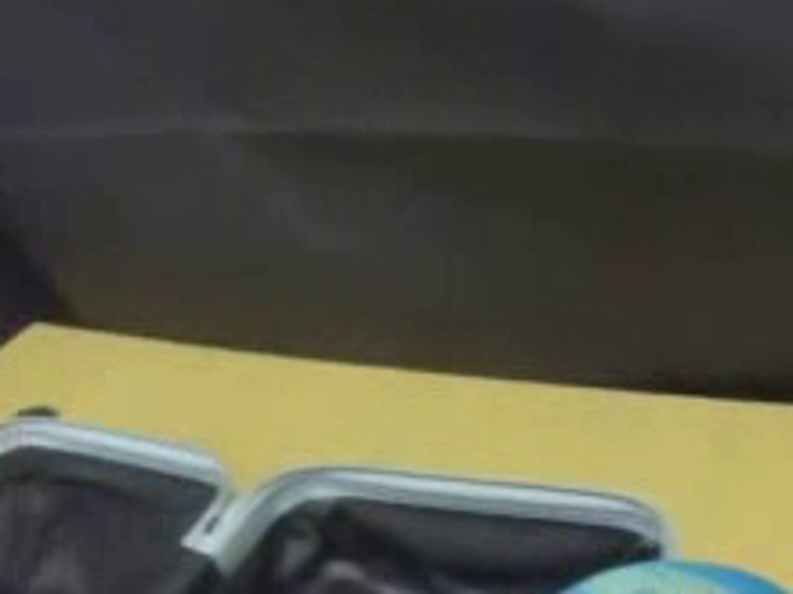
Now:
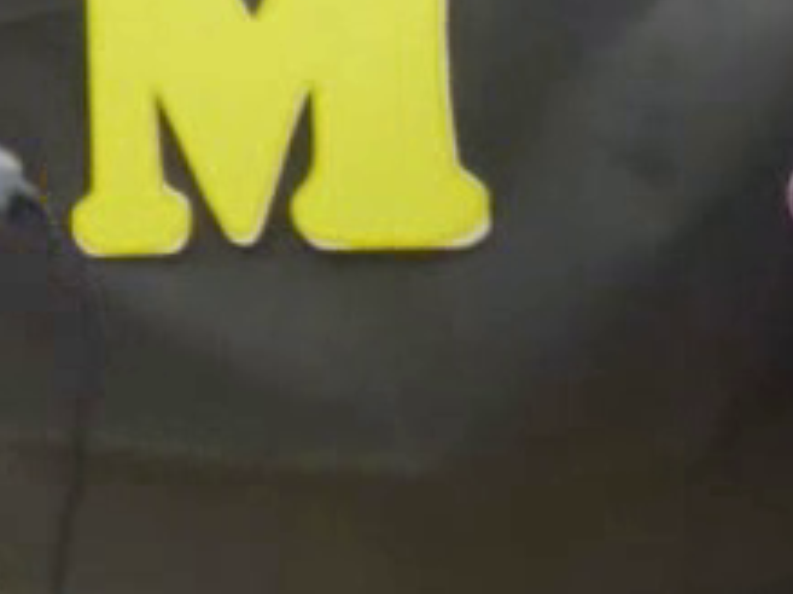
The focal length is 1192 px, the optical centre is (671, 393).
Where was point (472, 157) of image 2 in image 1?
out of view
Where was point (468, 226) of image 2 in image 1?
out of view
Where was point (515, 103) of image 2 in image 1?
out of view
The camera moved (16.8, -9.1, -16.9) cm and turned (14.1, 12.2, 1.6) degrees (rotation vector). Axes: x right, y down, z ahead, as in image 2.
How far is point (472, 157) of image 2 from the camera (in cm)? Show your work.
Same point in image 1: out of view, so can't triangulate
Depth ≈ 84.2 cm
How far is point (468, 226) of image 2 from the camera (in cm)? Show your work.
Same point in image 1: out of view, so can't triangulate
Depth ≈ 85.8 cm
